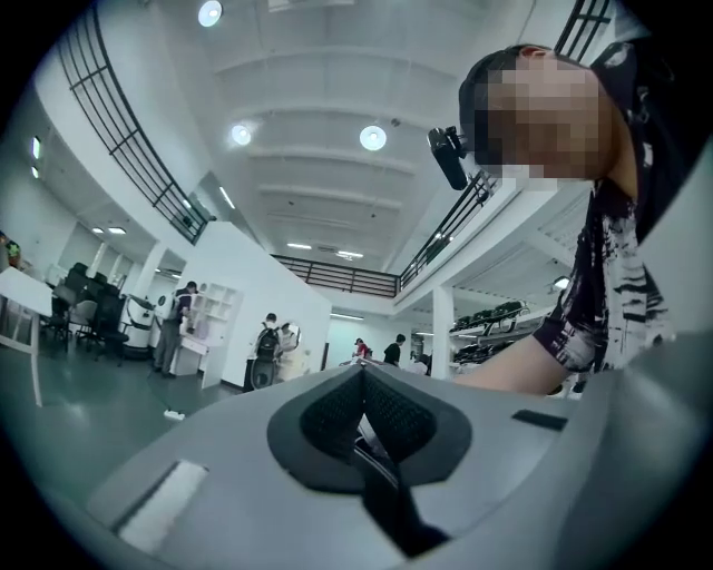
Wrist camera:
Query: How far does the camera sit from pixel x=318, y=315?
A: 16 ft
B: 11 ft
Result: B
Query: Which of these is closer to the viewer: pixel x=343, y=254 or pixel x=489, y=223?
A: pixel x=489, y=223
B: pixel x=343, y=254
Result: A
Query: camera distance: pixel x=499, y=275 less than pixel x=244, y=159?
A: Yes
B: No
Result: A
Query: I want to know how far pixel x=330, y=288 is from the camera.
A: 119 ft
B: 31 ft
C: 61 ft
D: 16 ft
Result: D
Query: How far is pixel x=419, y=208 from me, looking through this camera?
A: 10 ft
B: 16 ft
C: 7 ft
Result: B
